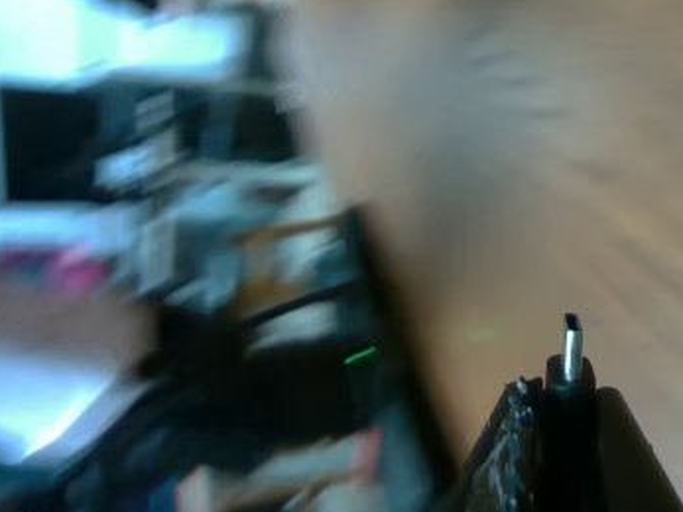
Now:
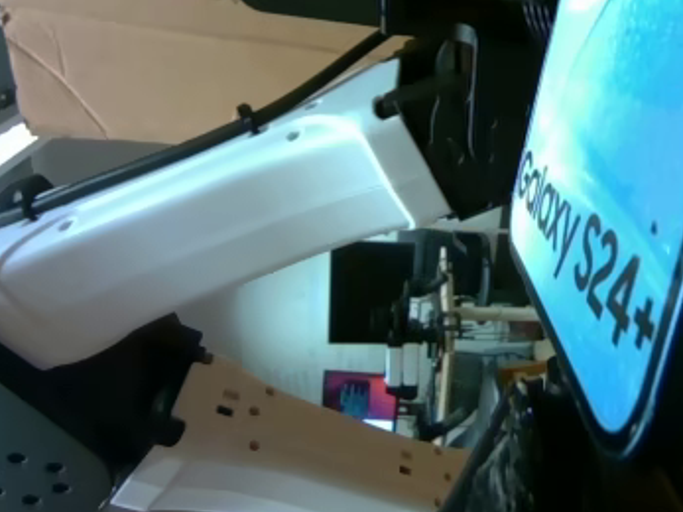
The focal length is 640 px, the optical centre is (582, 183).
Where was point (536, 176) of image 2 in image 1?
out of view
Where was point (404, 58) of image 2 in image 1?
out of view
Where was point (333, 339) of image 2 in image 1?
out of view
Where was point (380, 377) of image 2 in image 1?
[71, 245]
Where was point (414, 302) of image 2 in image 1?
[111, 157]
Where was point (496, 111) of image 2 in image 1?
out of view
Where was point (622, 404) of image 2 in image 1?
moved
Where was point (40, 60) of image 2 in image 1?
out of view
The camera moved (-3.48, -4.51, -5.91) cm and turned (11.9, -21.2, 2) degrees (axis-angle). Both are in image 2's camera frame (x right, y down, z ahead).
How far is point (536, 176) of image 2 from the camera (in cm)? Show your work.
Same point in image 1: out of view, so can't triangulate
Depth by eye: about 11.1 cm
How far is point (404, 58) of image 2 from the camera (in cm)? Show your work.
Same point in image 1: out of view, so can't triangulate
Depth by eye: about 24.3 cm
